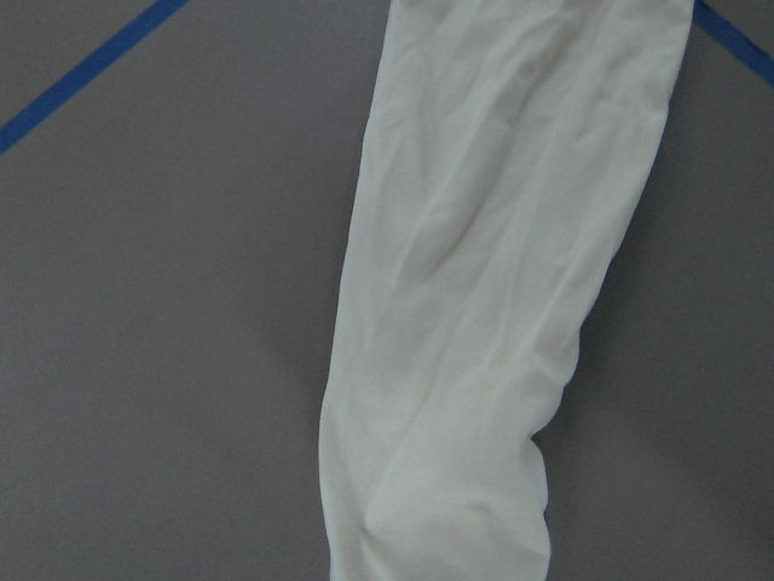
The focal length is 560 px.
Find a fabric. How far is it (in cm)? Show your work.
Position in the image: (514, 130)
Endpoints: (346, 257), (591, 306)
Size in pixels = √((591 − 346)² + (306 − 257)²) = 250 px
Physical size ≈ 8.7 cm
Distance from the camera = focal length × physical size ÷ size in pixels = 560 × 8.7 ÷ 250 = 19.5 cm
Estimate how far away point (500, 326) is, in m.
0.197
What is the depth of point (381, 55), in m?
0.226
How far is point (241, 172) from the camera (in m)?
0.219
